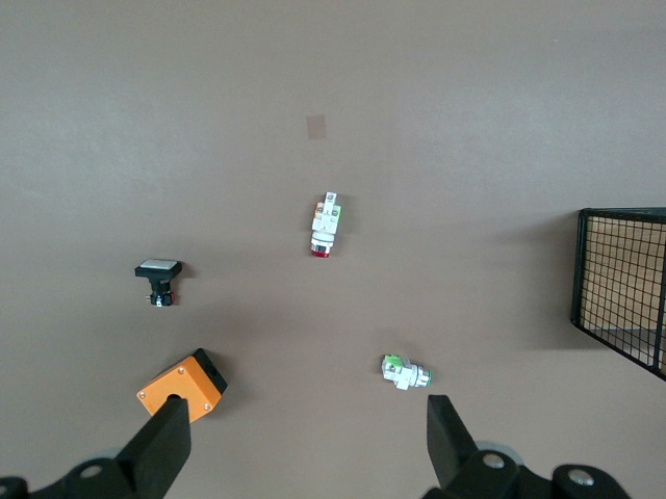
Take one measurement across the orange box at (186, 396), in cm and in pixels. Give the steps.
Real size ≈ 7.5 cm
Edge pixels: (167, 369), (201, 417)
Size in the image = √((201 - 167)² + (417 - 369)²) = 59 px
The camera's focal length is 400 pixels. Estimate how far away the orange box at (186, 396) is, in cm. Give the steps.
Depth = focal length × real size / size in the image = 400 × 7.5 / 59 = 50.8 cm
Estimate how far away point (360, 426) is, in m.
0.585
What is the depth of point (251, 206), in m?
0.538
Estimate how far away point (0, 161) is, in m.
0.542
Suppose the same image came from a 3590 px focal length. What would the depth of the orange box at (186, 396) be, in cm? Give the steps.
Depth = focal length × real size / size in the image = 3590 × 7.5 / 59 = 456.4 cm
